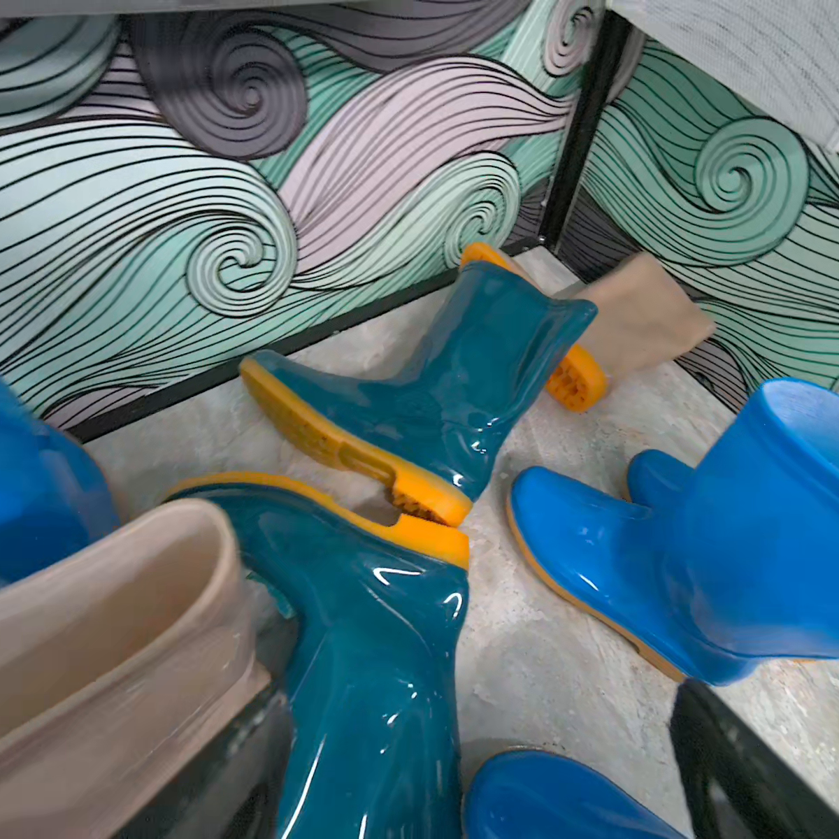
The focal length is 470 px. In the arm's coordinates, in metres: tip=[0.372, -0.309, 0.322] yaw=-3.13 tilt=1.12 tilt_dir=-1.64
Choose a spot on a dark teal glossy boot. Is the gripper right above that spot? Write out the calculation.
Dark teal glossy boot: at (373, 584)
Where the gripper would land: (416, 771)
Offset right in the image ≈ -0.042 m
Offset up in the image ≈ 0.106 m
Image right, in the arm's axes = (cos(yaw), sin(yaw)) = (cos(-3.13), sin(-3.13)) = (-1.000, -0.012)
Image up, in the arm's axes = (-sin(yaw), cos(yaw)) = (0.012, -1.000)
Move = offset right · image right + offset up · image up = -0.042 · (-1.000, -0.012) + 0.106 · (0.012, -1.000) = (0.043, -0.105) m
New position = tip + move = (0.372, -0.309) + (0.043, -0.105) = (0.415, -0.414) m
Length of the move = √(0.043² + (-0.105)²) = 0.113 m
Lined up (within 0.02 m)? 0.113 ≥ 0.02, so no
